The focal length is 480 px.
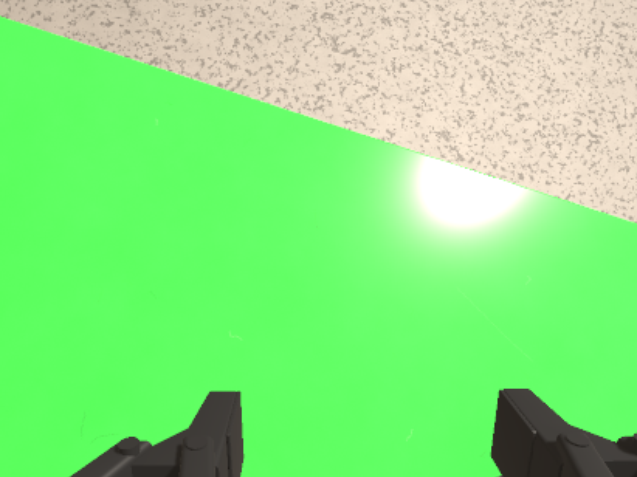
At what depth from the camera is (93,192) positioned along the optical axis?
0.906 feet

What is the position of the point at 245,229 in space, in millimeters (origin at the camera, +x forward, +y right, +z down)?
(281, -43, -4)

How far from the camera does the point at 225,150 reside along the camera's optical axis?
0.295 meters

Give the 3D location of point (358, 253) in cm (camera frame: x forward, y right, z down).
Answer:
(28.6, 2.4, 0.9)

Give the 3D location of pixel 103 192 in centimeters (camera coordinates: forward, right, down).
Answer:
(27.7, -12.6, -2.6)

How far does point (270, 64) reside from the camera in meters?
1.221

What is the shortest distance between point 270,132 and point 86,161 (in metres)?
0.111

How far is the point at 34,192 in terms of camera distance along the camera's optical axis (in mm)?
271

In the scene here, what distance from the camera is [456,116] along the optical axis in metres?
1.245

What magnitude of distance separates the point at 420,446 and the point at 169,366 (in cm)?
14.5

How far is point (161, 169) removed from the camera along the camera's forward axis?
286 millimetres

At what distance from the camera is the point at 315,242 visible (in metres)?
0.284

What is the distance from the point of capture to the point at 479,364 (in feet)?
0.899

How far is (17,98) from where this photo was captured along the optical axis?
28.8cm

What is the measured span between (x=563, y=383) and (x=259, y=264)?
0.192 m
